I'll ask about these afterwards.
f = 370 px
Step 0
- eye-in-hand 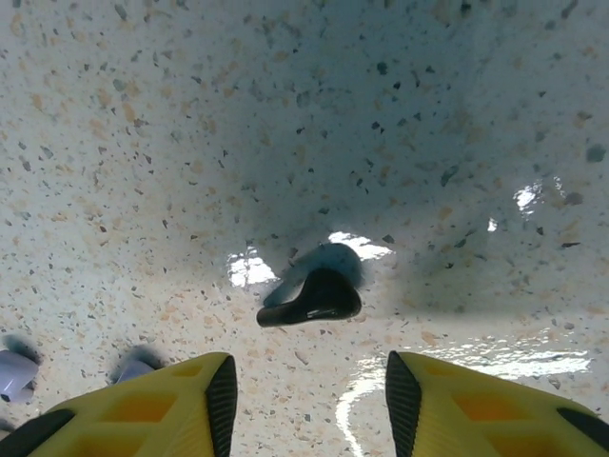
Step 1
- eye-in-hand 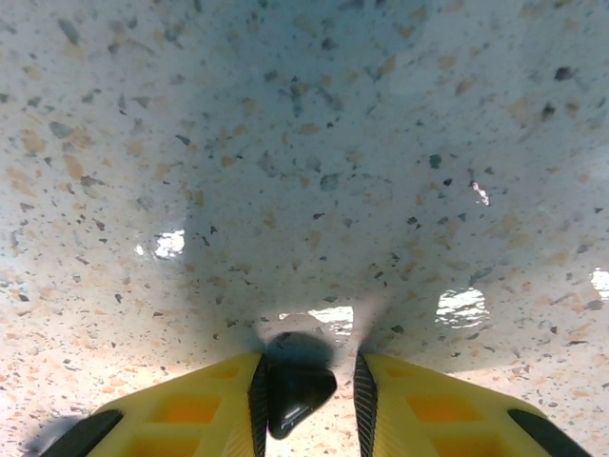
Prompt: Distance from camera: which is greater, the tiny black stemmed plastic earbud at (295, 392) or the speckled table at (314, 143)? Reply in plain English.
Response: Probably the tiny black stemmed plastic earbud.

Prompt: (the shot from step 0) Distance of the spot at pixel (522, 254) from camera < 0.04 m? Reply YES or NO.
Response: NO

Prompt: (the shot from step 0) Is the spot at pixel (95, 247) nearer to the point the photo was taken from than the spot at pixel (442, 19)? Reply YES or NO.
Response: NO

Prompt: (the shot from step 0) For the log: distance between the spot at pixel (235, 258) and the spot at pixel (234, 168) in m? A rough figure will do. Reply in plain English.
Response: About 0.03 m, straight-line.

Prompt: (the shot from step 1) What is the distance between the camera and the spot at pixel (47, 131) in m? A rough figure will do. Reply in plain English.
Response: About 0.06 m from the camera.

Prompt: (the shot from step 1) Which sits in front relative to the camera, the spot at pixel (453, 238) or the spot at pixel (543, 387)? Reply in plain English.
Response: The spot at pixel (453, 238) is in front.

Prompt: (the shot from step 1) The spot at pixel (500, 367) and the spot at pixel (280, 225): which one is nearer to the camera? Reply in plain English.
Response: Should be the spot at pixel (280, 225).

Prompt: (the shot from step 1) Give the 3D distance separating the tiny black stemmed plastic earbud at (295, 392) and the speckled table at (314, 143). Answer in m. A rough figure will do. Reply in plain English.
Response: Best guess: 0.06 m.

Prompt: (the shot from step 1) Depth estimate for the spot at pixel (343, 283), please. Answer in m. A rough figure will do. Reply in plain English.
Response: Depth: 0.08 m.

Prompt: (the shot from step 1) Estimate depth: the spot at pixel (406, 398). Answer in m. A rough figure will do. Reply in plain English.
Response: 0.07 m.

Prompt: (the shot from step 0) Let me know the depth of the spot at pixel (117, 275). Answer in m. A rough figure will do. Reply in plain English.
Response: It's about 0.12 m away.

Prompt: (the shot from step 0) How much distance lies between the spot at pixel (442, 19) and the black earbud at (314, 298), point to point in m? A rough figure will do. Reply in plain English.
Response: I get 0.07 m.

